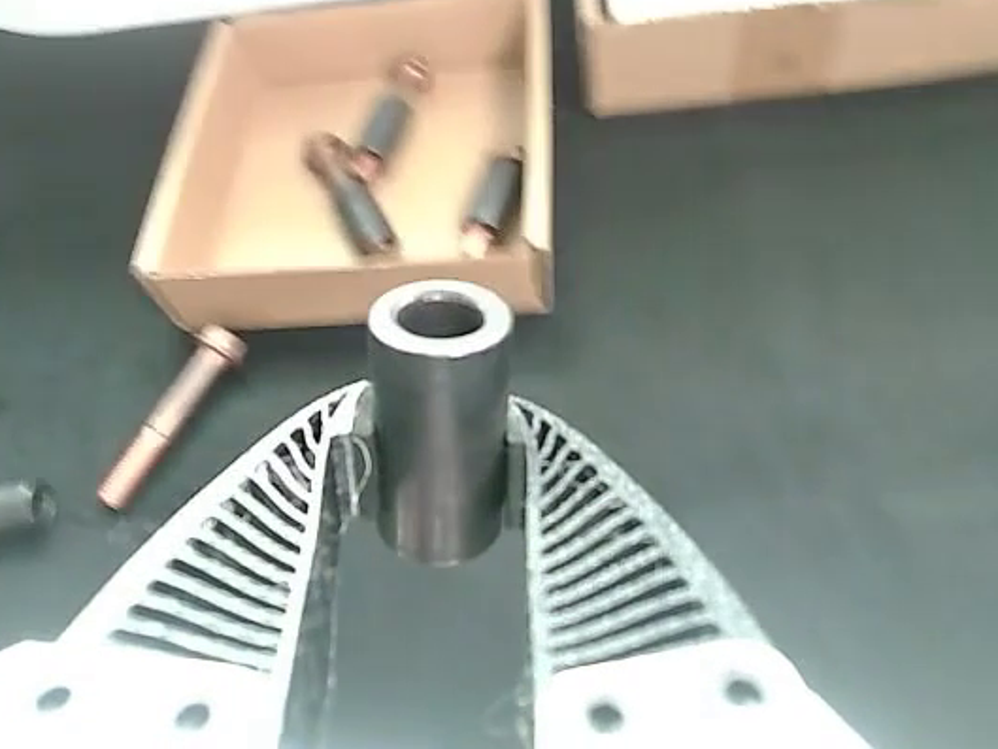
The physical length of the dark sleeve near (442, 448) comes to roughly 1.7 inches.
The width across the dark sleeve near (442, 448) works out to 0.7 inches.
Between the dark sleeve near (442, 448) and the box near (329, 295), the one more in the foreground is the dark sleeve.
